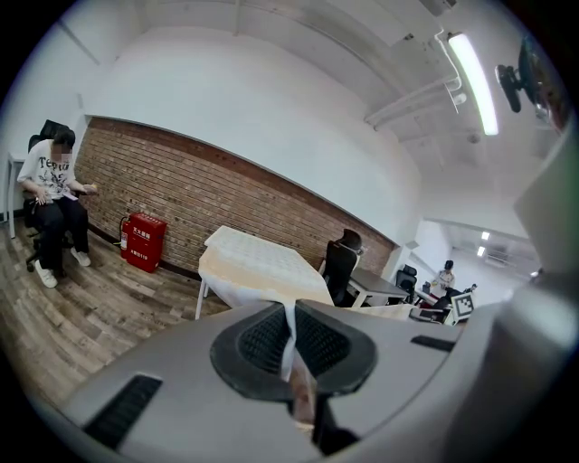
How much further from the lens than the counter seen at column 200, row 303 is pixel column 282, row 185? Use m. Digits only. 0.62
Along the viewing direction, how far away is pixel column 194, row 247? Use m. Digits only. 1.34
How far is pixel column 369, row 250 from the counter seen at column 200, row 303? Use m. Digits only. 2.45
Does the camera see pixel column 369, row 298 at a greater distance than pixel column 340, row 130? Yes
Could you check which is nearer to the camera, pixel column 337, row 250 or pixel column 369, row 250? pixel column 337, row 250
